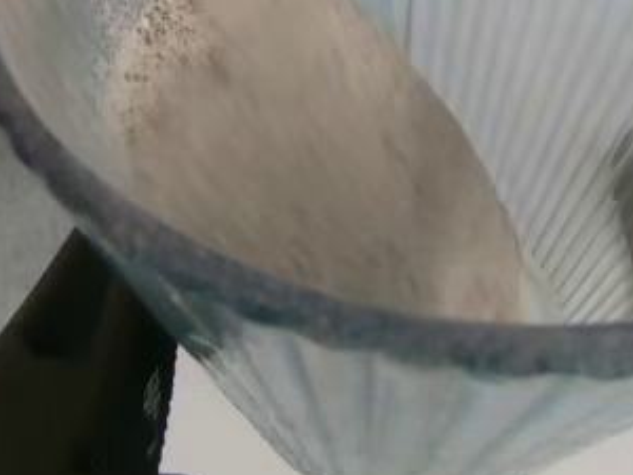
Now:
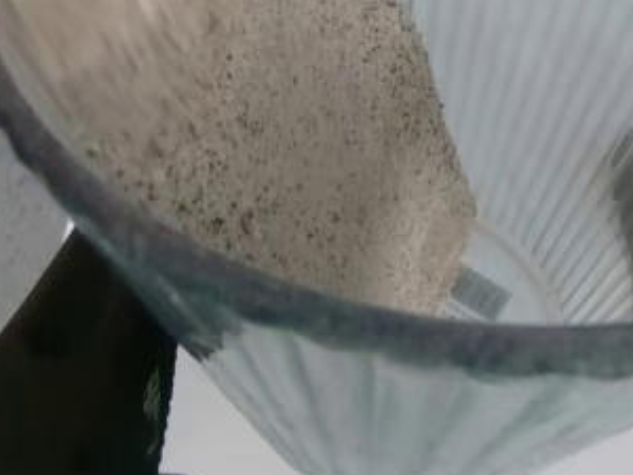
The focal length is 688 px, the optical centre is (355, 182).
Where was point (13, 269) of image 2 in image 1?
hidden
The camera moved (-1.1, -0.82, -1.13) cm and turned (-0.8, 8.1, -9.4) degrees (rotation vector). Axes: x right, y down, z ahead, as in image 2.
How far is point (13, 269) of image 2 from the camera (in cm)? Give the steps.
Match in image 1: hidden, so can't triangulate
Estimated depth ≈ 31.1 cm
